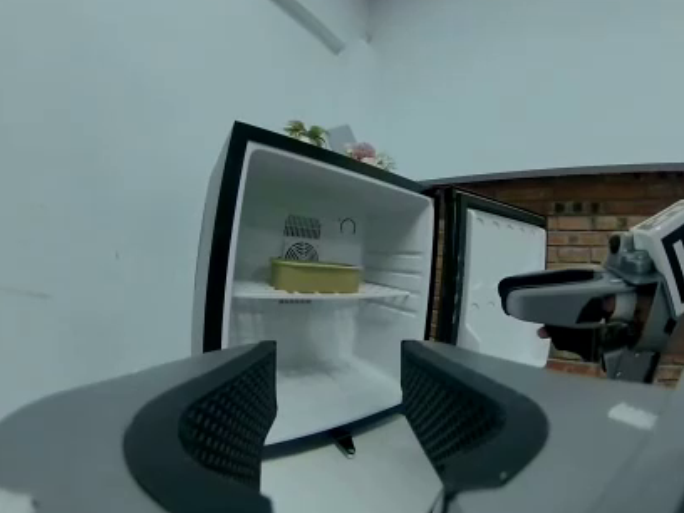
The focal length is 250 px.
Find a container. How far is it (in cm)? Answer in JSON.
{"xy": [316, 279], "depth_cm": 40.6}
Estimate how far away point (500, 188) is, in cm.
93.0
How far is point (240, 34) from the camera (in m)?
0.76
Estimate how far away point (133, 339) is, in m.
0.52
